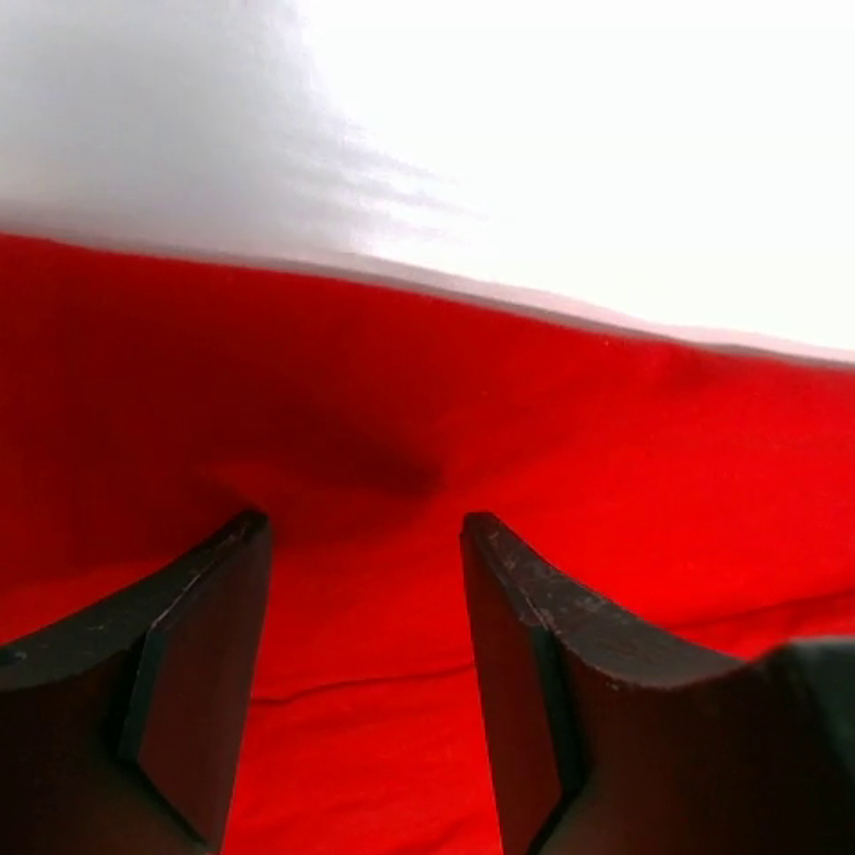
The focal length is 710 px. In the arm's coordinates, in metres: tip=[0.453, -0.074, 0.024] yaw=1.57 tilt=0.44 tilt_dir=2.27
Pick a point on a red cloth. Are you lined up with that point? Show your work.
Red cloth: at (78, 406)
Where the gripper would land: (353, 503)
Error right in the image ≈ -0.048 m
Error up in the image ≈ 0.034 m
Image right, in the arm's axes = (cos(yaw), sin(yaw)) = (cos(1.57), sin(1.57)) = (0.001, 1.000)
Image up, in the arm's axes = (-sin(yaw), cos(yaw)) = (-1.000, 0.001)
Move = error right × image right + error up × image up = -0.048 × (0.001, 1.000) + 0.034 × (-1.000, 0.001) = (-0.034, -0.048) m
Target = tip + move = (0.453, -0.074) + (-0.034, -0.048) = (0.419, -0.122) m
Length of the move = √((-0.034)² + (-0.048)²) = 0.059 m
Lined up (within 0.02 m)? 0.059 ≥ 0.02, so no
